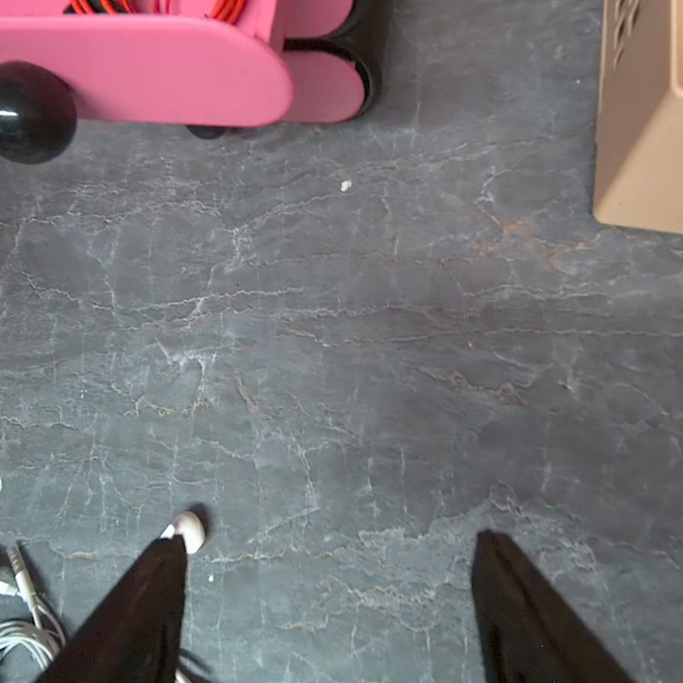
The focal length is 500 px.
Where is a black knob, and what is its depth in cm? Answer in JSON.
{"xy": [24, 103], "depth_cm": 15.5}
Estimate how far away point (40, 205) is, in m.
0.33
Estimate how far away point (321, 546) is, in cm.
22.4
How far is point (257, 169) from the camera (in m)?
0.31
